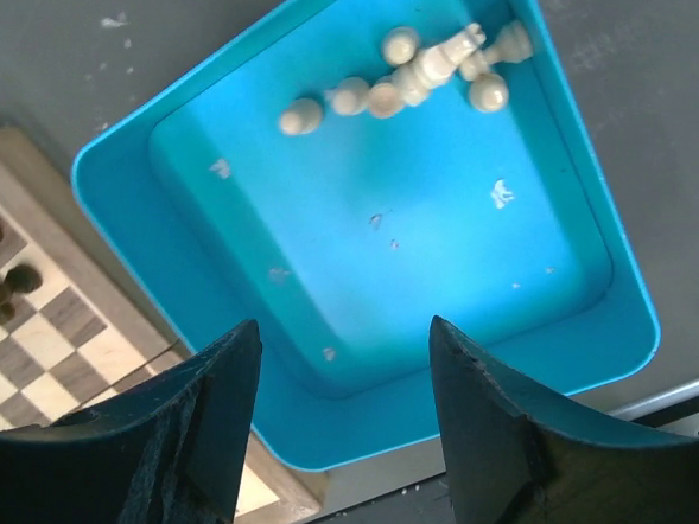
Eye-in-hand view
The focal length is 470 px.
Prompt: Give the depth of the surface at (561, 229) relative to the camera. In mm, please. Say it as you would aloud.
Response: Two hundred nineteen millimetres.

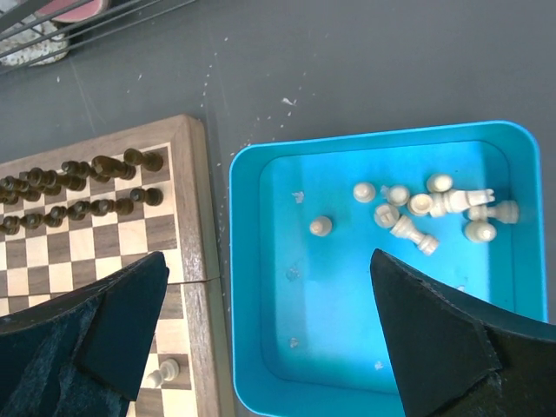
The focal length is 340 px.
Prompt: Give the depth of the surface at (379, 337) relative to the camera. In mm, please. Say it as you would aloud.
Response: Two hundred fifty-five millimetres.

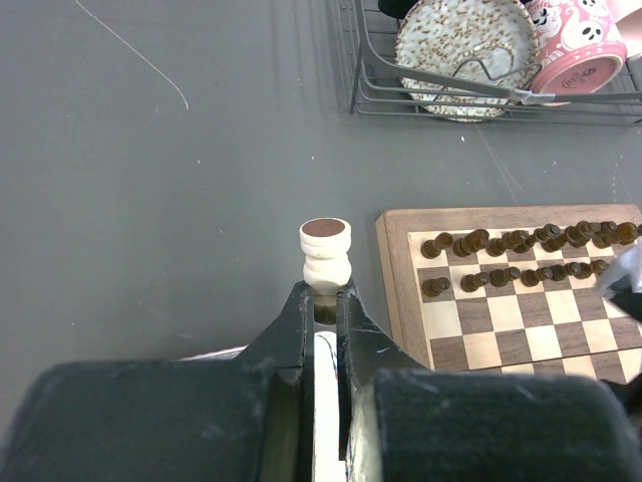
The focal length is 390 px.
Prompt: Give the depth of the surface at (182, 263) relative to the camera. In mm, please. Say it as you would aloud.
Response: Three hundred twenty-two millimetres.

